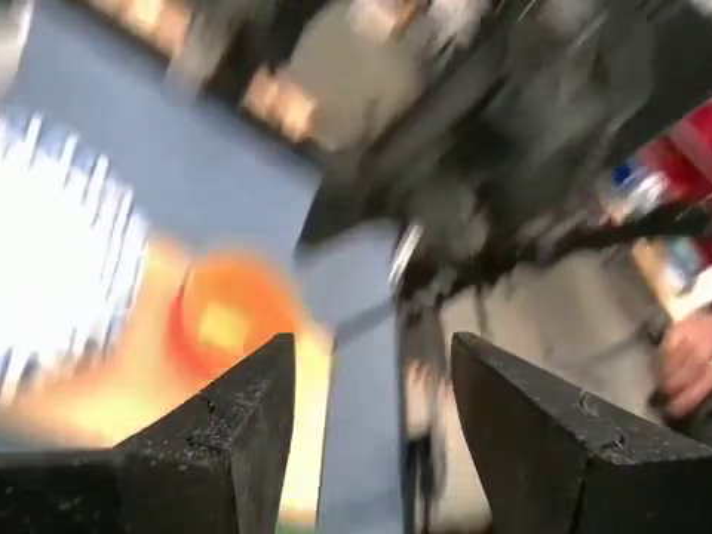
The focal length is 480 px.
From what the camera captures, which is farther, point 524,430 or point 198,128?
point 198,128

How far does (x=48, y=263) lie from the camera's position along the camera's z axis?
0.35 metres

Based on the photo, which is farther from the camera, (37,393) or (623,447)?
(37,393)

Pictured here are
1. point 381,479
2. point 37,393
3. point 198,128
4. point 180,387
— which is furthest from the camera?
point 198,128

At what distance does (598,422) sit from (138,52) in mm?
806

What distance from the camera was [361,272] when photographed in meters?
0.80

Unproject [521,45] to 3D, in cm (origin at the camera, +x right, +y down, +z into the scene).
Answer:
(11.2, -15.1, 33.3)

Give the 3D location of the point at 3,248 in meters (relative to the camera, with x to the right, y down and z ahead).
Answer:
(-0.254, -0.013, 0.330)

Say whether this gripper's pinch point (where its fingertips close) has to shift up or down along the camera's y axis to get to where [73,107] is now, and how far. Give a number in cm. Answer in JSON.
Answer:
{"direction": "up", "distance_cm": 21.3}

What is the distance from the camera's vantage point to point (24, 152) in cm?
35.0

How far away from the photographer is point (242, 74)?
2.246 feet

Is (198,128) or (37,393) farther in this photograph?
(198,128)

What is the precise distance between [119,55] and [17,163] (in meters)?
0.41

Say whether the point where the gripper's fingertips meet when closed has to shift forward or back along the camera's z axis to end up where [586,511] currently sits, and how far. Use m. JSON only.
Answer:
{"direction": "back", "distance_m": 0.049}

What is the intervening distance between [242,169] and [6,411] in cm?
49.0

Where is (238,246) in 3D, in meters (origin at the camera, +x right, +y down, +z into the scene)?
(-0.156, -0.026, 0.629)

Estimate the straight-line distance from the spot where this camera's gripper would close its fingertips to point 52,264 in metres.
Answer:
0.33

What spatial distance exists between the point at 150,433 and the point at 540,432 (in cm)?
5.5

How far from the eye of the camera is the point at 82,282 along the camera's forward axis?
35.4cm

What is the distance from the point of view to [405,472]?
0.60 meters

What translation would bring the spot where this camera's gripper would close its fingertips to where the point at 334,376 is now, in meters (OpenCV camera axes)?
(-0.032, 0.119, 0.504)

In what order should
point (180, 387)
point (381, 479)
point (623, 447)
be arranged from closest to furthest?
point (623, 447), point (180, 387), point (381, 479)

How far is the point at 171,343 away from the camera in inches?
16.98

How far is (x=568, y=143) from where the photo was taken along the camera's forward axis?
32.8cm

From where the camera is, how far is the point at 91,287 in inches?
13.88

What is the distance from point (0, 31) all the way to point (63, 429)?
393mm

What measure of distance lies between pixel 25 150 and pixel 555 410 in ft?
1.35
